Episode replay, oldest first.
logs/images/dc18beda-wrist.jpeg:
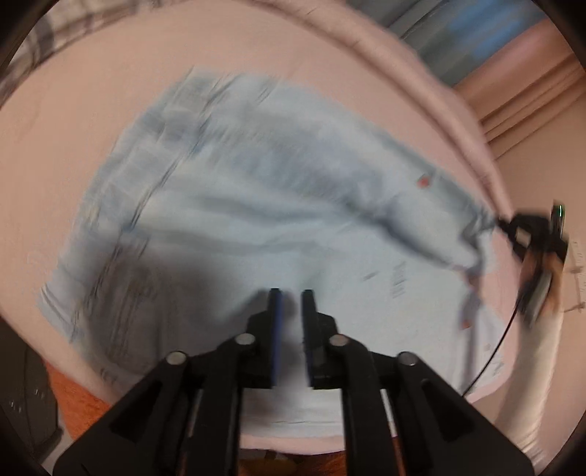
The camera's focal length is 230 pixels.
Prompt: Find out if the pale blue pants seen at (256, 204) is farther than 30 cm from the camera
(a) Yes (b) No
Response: (b)

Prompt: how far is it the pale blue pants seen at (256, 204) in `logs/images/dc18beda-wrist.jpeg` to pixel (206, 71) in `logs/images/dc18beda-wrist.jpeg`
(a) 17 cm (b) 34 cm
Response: (a)

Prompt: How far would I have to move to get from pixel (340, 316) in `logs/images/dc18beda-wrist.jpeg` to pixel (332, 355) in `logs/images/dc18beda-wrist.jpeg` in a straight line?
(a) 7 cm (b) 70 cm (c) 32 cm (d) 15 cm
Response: (a)

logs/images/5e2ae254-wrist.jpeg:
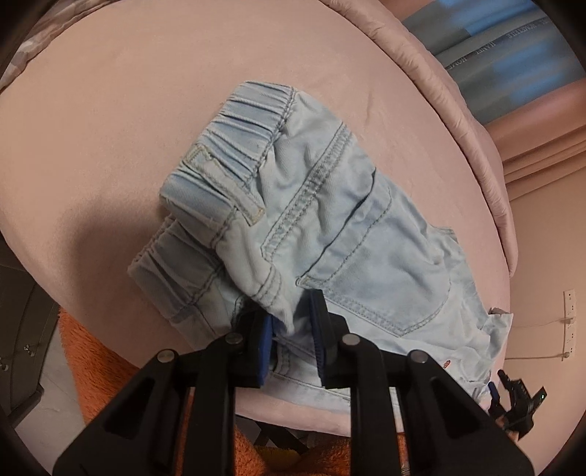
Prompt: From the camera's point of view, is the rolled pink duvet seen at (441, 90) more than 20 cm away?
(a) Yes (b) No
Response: (a)

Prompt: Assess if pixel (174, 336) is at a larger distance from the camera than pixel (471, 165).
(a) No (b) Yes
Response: (a)

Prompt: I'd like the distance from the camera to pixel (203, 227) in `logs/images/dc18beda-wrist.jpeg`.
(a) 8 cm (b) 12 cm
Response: (b)

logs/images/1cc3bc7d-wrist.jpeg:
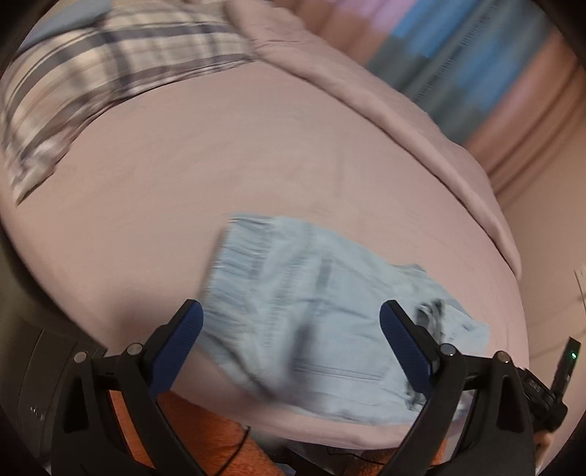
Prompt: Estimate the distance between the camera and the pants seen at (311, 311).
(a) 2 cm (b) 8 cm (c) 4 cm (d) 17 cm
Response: (d)

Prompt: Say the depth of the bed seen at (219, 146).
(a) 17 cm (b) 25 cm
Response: (b)

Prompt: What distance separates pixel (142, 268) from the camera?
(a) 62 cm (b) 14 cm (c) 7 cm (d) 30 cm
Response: (b)

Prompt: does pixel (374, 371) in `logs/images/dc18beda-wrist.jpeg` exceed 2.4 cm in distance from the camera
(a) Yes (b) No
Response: (a)

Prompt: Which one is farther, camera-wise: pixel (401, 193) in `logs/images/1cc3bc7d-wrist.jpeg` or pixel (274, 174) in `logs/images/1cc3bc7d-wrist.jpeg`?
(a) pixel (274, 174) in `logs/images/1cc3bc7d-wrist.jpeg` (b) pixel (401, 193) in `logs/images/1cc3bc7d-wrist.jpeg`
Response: (b)

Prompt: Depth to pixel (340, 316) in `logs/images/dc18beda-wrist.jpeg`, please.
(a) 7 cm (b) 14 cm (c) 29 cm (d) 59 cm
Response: (b)

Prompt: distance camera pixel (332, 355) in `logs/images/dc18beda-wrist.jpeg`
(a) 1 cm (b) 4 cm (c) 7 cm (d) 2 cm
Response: (c)

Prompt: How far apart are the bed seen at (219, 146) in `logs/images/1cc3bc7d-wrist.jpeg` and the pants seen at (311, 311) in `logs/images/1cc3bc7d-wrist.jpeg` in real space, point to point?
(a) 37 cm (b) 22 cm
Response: (b)

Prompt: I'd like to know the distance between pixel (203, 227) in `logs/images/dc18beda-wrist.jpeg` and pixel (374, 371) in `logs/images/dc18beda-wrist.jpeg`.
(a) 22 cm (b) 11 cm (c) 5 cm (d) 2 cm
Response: (b)

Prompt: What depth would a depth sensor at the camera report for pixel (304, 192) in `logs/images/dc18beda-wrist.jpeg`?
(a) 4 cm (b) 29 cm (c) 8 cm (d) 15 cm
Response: (d)

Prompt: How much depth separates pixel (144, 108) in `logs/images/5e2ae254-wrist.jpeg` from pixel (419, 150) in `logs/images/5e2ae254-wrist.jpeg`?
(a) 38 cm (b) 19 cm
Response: (b)

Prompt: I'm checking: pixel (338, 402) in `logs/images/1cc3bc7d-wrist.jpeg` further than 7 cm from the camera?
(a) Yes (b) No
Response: (a)

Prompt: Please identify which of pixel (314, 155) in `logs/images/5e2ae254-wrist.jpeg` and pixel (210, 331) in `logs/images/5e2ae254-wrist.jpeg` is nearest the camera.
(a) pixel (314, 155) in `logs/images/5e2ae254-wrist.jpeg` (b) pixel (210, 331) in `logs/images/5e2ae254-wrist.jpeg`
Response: (b)

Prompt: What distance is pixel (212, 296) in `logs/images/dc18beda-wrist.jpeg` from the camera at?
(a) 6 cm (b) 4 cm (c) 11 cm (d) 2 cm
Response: (c)

